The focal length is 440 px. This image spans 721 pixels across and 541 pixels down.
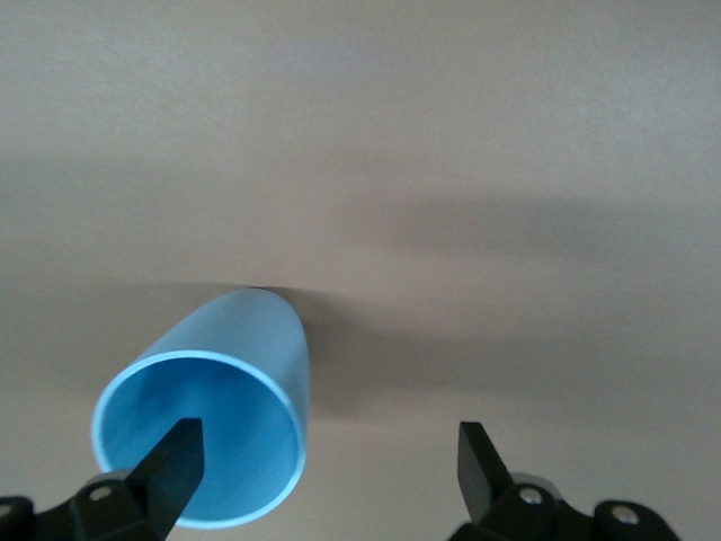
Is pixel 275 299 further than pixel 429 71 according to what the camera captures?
Yes

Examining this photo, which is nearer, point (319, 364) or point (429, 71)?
point (429, 71)

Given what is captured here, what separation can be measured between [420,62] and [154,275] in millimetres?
185

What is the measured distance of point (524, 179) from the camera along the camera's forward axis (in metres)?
0.232

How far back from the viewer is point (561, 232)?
0.240 m

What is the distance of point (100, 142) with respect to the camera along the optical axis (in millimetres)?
227

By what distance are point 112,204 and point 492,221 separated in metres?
0.208

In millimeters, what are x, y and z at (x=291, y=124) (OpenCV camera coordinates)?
(-37, -76, 224)

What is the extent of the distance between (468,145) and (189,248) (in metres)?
0.161

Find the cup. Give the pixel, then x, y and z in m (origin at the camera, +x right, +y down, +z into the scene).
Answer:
(238, 351), at (-0.046, 0.029, 0.159)

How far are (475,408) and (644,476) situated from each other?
0.128 m

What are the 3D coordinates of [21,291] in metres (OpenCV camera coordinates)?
(-0.199, 0.011, 0.251)

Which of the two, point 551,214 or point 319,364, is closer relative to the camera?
point 551,214

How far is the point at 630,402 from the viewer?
0.272 m

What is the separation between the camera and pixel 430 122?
0.733 feet

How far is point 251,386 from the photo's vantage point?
25.2 cm

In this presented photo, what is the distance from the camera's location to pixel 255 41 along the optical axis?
21.2 centimetres

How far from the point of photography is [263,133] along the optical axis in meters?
0.225
